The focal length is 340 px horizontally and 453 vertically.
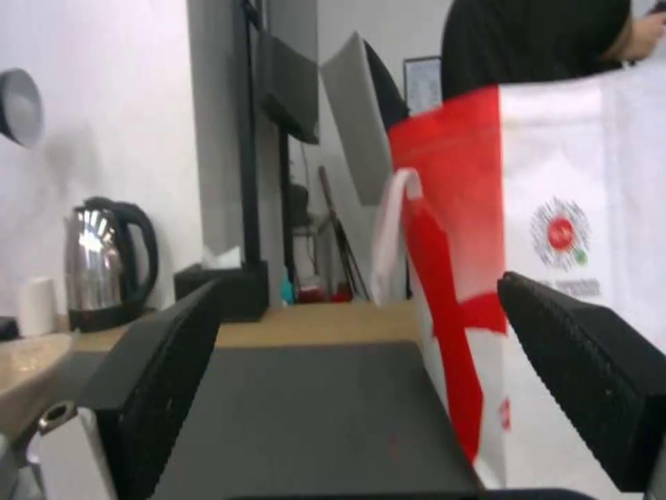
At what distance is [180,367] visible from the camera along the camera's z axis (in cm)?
9.1

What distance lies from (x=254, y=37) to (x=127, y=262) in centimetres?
59.0

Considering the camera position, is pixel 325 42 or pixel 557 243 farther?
pixel 325 42

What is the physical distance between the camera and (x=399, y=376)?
1.782 ft

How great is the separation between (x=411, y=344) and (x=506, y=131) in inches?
16.95

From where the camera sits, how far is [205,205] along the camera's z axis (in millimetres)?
920

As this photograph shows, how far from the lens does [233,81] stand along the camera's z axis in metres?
1.050

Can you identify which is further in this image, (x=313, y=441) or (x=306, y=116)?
(x=306, y=116)

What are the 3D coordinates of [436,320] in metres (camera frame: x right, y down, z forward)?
(0.106, 0.053, 0.355)

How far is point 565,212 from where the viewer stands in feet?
0.895

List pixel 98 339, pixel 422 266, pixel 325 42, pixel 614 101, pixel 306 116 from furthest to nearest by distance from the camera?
1. pixel 325 42
2. pixel 306 116
3. pixel 98 339
4. pixel 422 266
5. pixel 614 101

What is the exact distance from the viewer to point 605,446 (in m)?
0.079

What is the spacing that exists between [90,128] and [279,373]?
29.25 inches

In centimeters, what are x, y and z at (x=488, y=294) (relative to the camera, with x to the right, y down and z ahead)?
(13.2, 2.7, 29.1)

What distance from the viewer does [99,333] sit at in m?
0.795

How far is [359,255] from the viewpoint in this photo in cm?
304.5

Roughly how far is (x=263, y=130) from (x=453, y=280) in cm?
114.5
